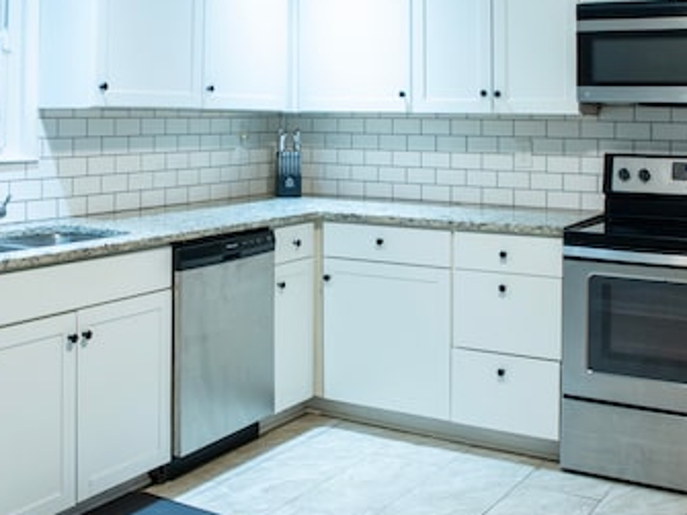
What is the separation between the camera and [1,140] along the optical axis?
368cm

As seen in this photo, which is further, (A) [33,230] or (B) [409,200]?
(B) [409,200]

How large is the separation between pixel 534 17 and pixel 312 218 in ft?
4.20

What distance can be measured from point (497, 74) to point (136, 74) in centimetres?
155

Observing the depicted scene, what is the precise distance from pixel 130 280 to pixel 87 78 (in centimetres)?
83

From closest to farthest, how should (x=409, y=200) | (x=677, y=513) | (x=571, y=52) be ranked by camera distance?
(x=677, y=513) → (x=571, y=52) → (x=409, y=200)

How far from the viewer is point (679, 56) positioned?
3740 millimetres

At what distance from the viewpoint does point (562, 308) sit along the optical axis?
3.75 meters

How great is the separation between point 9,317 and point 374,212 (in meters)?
1.81

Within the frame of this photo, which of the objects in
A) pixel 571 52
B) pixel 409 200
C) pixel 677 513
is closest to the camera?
pixel 677 513

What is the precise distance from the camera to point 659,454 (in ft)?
11.8

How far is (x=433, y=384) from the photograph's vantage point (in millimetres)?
4093

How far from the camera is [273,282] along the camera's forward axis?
159 inches

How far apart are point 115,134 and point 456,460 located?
196 centimetres

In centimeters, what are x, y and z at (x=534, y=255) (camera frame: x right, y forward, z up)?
(75, 381, 1)

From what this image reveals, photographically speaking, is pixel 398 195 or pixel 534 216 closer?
pixel 534 216

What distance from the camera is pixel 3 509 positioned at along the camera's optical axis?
2.90m

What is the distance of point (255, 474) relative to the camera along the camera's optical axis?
369 centimetres

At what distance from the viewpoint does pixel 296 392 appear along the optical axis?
4.26 metres

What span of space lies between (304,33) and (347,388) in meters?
1.71

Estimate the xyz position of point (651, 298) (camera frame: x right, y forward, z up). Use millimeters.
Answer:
(1127, 3568, -149)

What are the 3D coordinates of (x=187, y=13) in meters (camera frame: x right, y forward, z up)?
(-0.65, 3.98, 1.01)

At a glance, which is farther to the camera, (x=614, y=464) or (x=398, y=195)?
(x=398, y=195)
